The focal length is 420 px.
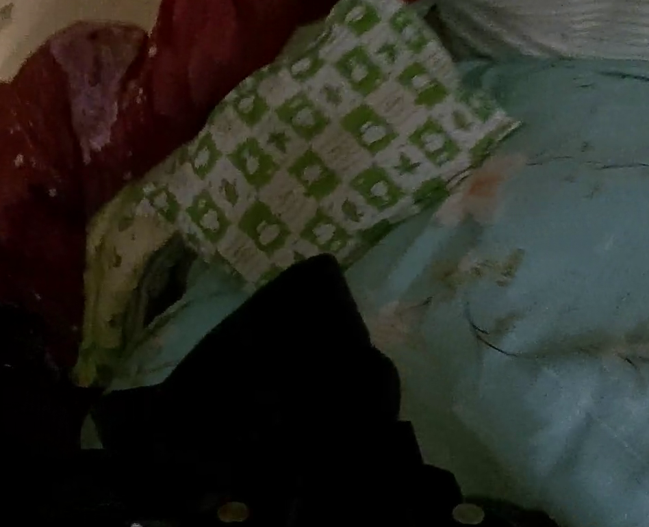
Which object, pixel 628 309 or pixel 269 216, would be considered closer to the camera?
pixel 628 309

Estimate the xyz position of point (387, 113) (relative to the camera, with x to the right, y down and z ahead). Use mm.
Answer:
(54, -136, 362)

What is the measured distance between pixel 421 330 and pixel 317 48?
0.268 m

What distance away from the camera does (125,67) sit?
392 mm

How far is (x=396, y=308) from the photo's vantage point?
33.3cm

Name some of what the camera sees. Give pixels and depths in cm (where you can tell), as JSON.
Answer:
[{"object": "pants", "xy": [311, 367]}, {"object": "dark red blanket", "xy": [79, 148], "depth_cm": 38.5}]

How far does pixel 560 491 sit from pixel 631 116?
0.895 ft

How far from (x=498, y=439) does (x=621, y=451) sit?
7.5 cm

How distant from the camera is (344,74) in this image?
358 mm

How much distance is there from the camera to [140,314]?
19.03 inches

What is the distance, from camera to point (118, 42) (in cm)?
41.1

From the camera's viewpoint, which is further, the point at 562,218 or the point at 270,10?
the point at 270,10

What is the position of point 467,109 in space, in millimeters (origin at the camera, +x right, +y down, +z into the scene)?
(132, -149, 365)

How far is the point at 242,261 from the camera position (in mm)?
404

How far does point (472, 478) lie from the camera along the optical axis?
20.8 cm

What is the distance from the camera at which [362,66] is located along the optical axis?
35.6 cm

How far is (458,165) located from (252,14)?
23.9 centimetres
